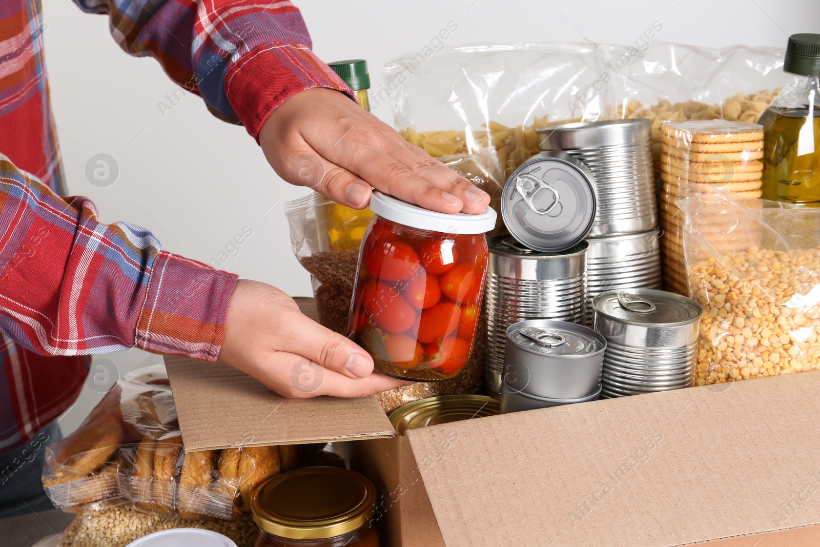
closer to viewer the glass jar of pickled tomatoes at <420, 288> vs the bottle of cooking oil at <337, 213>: The glass jar of pickled tomatoes
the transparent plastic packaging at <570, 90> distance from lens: 88 cm
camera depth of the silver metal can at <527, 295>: 75 cm
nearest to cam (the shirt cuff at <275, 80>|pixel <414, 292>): Pixel <414, 292>
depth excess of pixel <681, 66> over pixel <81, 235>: 27 cm
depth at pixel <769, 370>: 72 cm
